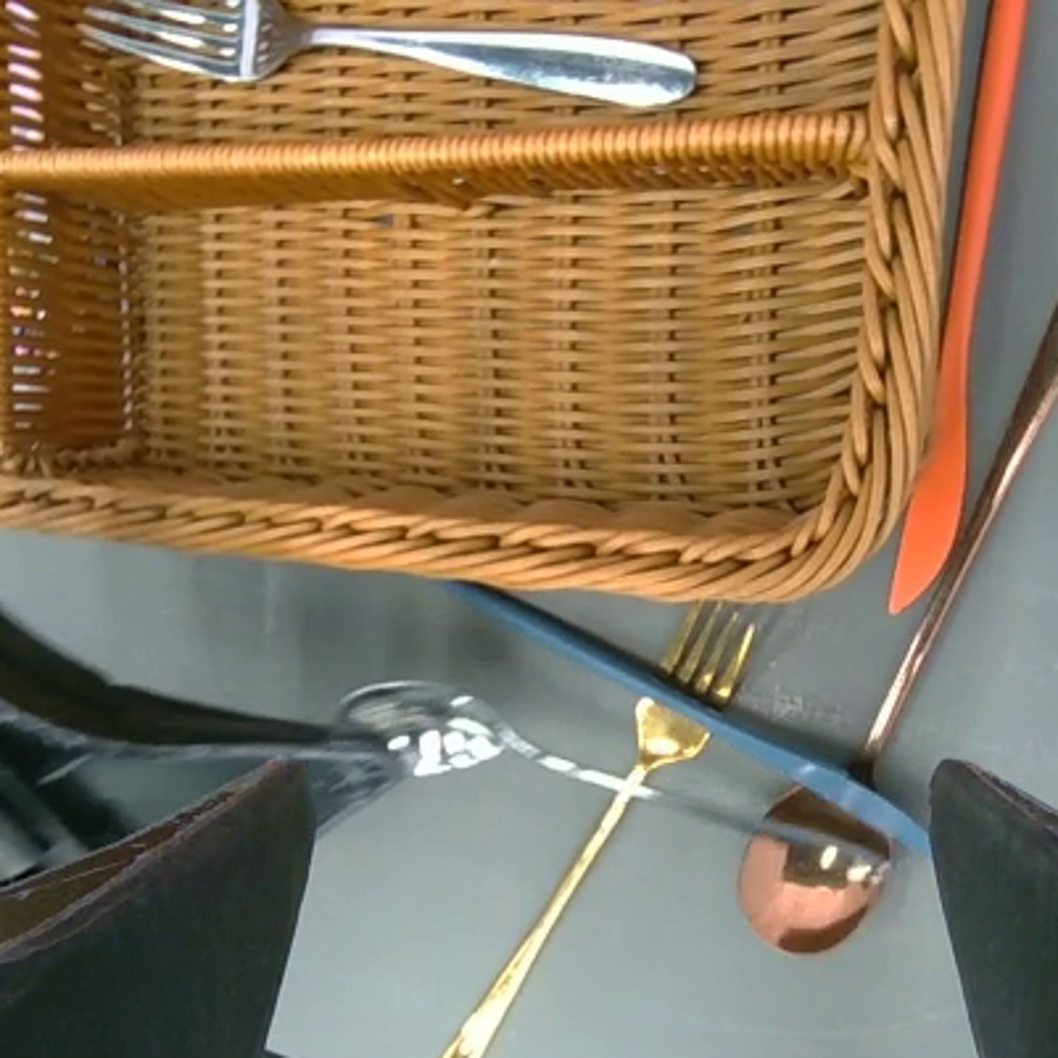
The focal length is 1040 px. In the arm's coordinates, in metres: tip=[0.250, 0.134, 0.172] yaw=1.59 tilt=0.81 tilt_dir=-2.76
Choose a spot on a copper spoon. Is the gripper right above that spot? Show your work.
Copper spoon: pixel (808, 890)
Going straight down, the gripper lands at: (821, 648)
Error right in the image ~ 0.002 m
Error up in the image ~ -0.066 m
Image right, in the arm's axes = (cos(yaw), sin(yaw)) = (cos(1.59), sin(1.59)) = (-0.019, 1.000)
Image up, in the arm's axes = (-sin(yaw), cos(yaw)) = (-1.000, -0.019)
Move = error right * image right + error up * image up = 0.002 * (-0.019, 1.000) + (-0.066) * (-1.000, -0.019) = (0.066, 0.003) m
Goal = tip + move = (0.250, 0.134) + (0.066, 0.003) = (0.316, 0.137) m
Length of the move = sqrt(0.066**2 + 0.003**2) = 0.066 m
Lined up (within 0.02 m)? 0.066 >= 0.02, so no
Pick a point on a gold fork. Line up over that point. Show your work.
Gold fork: pixel (558, 914)
Going straight down, the gripper lands at: (821, 648)
Error right in the image ~ -0.086 m
Error up in the image ~ -0.093 m
Image right, in the arm's axes = (cos(yaw), sin(yaw)) = (cos(1.59), sin(1.59)) = (-0.019, 1.000)
Image up, in the arm's axes = (-sin(yaw), cos(yaw)) = (-1.000, -0.019)
Move = error right * image right + error up * image up = -0.086 * (-0.019, 1.000) + (-0.093) * (-1.000, -0.019) = (0.095, -0.084) m
Goal = tip + move = (0.250, 0.134) + (0.095, -0.084) = (0.345, 0.050) m
Length of the move = sqrt(0.095**2 + (-0.084)**2) = 0.127 m
Lined up to begin with (within 0.02 m)? 0.127 >= 0.02, so no
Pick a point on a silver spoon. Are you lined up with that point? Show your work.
Silver spoon: pixel (423, 732)
Going straight down, the gripper lands at: (821, 648)
Error right in the image ~ -0.110 m
Error up in the image ~ -0.026 m
Image right, in the arm's axes = (cos(yaw), sin(yaw)) = (cos(1.59), sin(1.59)) = (-0.019, 1.000)
Image up, in the arm's axes = (-sin(yaw), cos(yaw)) = (-1.000, -0.019)
Move = error right * image right + error up * image up = -0.110 * (-0.019, 1.000) + (-0.026) * (-1.000, -0.019) = (0.028, -0.110) m
Goal = tip + move = (0.250, 0.134) + (0.028, -0.110) = (0.278, 0.024) m
Length of the move = sqrt(0.028**2 + (-0.110)**2) = 0.114 m
Lined up (within 0.02 m)? 0.114 >= 0.02, so no
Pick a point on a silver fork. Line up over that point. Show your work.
Silver fork: pixel (383, 48)
Going straight down, the gripper lands at: (821, 648)
Error right in the image ~ -0.130 m
Error up in the image ~ 0.175 m
Image right, in the arm's axes = (cos(yaw), sin(yaw)) = (cos(1.59), sin(1.59)) = (-0.019, 1.000)
Image up, in the arm's axes = (-sin(yaw), cos(yaw)) = (-1.000, -0.019)
Move = error right * image right + error up * image up = -0.130 * (-0.019, 1.000) + 0.175 * (-1.000, -0.019) = (-0.173, -0.133) m
Goal = tip + move = (0.250, 0.134) + (-0.173, -0.133) = (0.077, 0.001) m
Length of the move = sqrt((-0.173)**2 + (-0.133)**2) = 0.218 m
Lined up to begin with (within 0.02 m)? 0.218 >= 0.02, so no
